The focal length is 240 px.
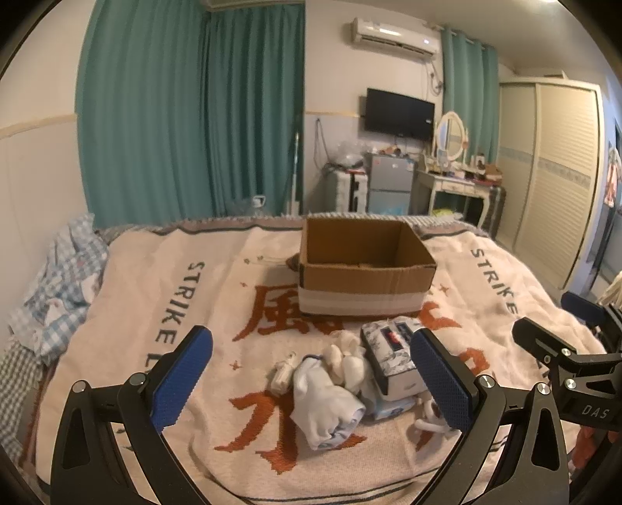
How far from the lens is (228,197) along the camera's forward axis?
7.373 ft

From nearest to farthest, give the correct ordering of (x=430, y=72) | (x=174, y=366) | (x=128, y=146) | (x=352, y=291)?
(x=174, y=366)
(x=352, y=291)
(x=128, y=146)
(x=430, y=72)

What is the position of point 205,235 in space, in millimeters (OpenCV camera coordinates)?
(-287, -70, 625)

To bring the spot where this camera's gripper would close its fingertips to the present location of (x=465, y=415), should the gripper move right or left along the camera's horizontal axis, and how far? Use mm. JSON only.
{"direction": "right", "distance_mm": 53}

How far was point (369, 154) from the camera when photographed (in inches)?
71.06

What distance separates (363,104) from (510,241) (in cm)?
213.7

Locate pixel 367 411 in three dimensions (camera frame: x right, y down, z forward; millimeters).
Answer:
(71, 178, 239)

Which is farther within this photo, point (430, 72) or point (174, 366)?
point (430, 72)

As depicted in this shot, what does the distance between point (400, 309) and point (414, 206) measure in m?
2.10

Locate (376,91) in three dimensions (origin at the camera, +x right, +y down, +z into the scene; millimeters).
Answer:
(626, -1557, 1730)

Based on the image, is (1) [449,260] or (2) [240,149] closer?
(1) [449,260]

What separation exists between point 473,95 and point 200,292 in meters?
3.00

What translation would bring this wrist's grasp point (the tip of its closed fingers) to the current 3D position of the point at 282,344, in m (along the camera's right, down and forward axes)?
(-0.040, 0.096, 0.228)

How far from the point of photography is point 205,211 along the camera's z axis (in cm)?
204.9

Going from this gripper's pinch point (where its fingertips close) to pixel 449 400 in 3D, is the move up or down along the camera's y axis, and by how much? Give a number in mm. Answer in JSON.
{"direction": "down", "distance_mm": 17}

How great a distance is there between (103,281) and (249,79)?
7.173 feet

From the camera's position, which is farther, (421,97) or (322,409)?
(421,97)

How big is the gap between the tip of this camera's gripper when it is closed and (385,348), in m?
0.16

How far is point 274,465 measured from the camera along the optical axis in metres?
0.19

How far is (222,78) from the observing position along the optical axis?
1.66m

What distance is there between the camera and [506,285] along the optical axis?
0.42 metres

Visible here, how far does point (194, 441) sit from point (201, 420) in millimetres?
34

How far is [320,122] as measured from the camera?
76.79 inches

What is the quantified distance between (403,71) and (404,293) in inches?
96.35

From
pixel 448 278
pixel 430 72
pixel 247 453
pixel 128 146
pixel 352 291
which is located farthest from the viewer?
pixel 430 72

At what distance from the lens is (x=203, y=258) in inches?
21.29

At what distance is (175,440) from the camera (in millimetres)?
203
